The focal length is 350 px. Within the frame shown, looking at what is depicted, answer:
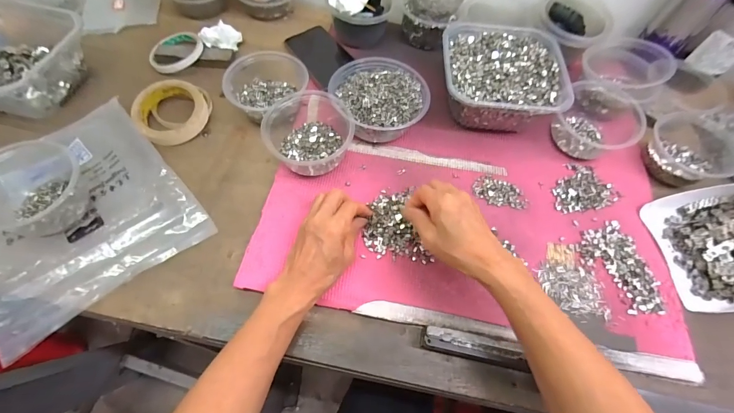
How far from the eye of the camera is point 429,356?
386 mm

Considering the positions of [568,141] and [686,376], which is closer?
[686,376]

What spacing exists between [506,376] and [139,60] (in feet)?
2.338

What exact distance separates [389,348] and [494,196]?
0.242 meters

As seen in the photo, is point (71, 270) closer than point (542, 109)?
Yes

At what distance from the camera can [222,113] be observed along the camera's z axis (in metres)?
0.527

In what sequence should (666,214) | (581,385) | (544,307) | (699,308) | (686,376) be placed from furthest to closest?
(666,214), (699,308), (686,376), (544,307), (581,385)

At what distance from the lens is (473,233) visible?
1.106 feet

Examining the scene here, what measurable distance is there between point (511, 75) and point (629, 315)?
34.1 centimetres

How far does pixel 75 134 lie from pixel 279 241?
32.8 centimetres

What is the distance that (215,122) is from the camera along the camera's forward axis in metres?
0.518

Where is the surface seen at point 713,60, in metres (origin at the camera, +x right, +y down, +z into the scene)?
(0.555, -0.235, 0.559)

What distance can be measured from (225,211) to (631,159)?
1.909 feet

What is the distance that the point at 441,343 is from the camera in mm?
367

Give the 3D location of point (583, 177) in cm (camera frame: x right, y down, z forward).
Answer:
(30.5, -4.0, 49.2)

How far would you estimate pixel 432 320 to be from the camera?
395 mm

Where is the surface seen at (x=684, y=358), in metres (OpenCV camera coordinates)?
(0.351, 0.168, 0.385)

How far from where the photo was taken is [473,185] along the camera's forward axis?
0.483m

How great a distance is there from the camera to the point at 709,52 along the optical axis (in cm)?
55.7

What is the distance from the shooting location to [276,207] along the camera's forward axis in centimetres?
44.8

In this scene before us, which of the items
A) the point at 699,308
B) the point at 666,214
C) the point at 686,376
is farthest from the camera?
the point at 666,214

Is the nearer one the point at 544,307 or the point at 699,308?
the point at 544,307

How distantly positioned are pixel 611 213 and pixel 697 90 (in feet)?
1.090
